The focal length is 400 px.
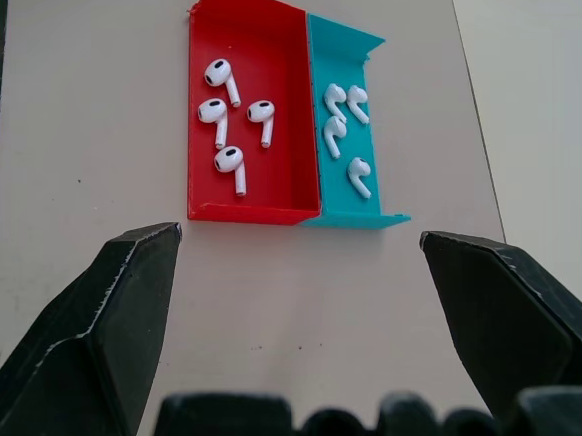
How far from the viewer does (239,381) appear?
8.60 inches

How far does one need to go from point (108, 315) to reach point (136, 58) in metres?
0.220

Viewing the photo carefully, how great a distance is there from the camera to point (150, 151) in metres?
0.228

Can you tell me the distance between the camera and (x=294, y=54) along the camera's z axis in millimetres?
277

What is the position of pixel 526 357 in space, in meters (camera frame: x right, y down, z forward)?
(0.040, 0.024, 0.068)

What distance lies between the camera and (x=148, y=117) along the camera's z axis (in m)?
0.232

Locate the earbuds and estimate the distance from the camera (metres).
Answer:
(221, 127), 0.243 metres

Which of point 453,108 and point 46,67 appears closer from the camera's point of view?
point 46,67

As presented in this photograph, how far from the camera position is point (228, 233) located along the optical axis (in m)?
0.238

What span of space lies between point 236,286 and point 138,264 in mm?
163

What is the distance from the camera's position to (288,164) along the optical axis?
0.871 feet

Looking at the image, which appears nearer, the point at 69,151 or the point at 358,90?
the point at 69,151

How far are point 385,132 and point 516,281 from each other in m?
0.269

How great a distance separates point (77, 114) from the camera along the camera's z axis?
0.213m

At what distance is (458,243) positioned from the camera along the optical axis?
0.283 feet

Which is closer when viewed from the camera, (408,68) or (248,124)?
(248,124)

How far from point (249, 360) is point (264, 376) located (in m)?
0.013

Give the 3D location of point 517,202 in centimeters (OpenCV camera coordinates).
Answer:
(21.7, -1.5, 38.5)

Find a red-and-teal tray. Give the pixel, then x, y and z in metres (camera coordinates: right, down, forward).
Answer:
(254, 214), at (-0.021, -0.002, 0.225)
